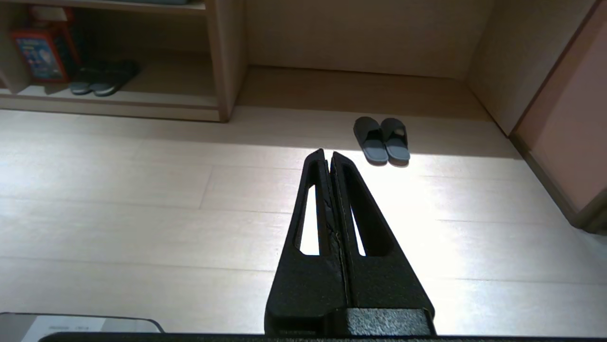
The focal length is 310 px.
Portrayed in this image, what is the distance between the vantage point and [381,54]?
5.155 ft

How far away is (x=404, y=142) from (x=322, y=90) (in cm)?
50.0

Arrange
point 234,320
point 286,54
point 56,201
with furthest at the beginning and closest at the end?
point 286,54, point 56,201, point 234,320

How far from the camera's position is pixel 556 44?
1.049 m

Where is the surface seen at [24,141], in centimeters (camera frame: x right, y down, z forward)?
(-101.8, -11.0, 110.0)

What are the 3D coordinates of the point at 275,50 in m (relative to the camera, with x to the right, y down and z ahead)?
(-0.147, -0.624, 1.570)

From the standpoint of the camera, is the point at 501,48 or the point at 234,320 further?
the point at 501,48

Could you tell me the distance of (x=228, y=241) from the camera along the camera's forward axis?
0.857 meters

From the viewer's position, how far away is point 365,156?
1146mm

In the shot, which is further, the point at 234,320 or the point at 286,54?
the point at 286,54

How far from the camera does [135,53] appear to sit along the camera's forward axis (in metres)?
1.476

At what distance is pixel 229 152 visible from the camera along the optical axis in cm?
112.8

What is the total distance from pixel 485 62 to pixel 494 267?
3.438 feet

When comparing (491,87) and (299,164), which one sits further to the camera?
(491,87)

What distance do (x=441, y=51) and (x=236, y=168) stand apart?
4.004 ft

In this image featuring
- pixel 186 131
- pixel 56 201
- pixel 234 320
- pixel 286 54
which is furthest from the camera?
pixel 286 54

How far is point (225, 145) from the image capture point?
45.59 inches

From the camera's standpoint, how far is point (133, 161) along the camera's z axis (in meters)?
1.065

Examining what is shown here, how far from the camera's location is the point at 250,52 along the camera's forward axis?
1.581m

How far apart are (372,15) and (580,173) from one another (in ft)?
3.461

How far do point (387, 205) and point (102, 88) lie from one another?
3.864 feet

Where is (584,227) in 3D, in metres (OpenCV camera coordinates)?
(0.880, 0.175, 0.942)

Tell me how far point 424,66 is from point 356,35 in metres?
0.401
